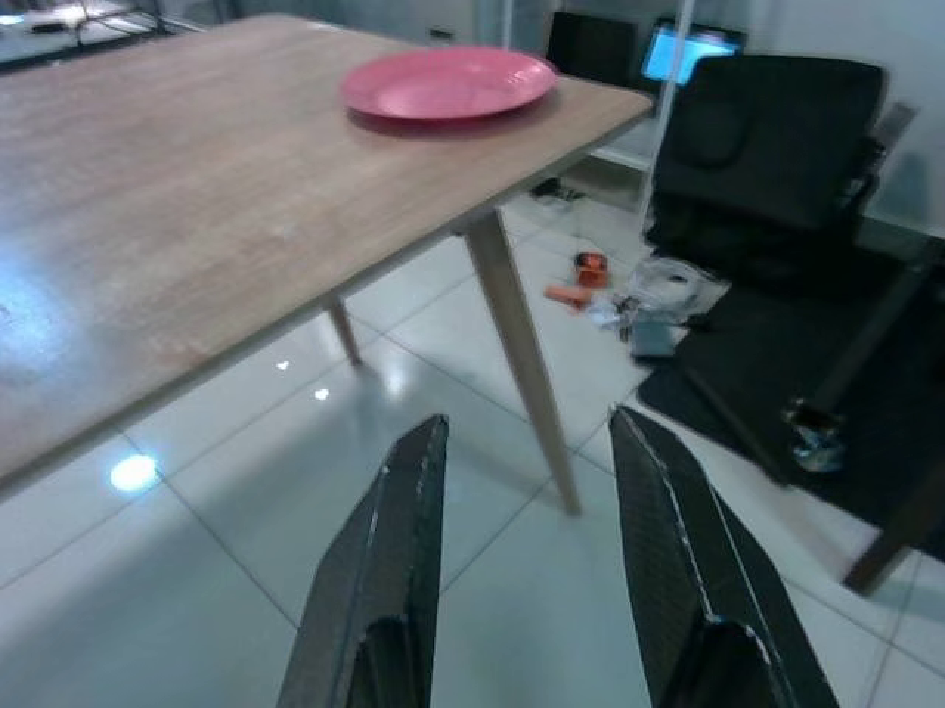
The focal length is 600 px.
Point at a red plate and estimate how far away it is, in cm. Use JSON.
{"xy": [458, 81], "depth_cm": 61.2}
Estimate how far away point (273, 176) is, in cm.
49.3
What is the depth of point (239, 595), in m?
0.893
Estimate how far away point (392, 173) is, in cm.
48.9
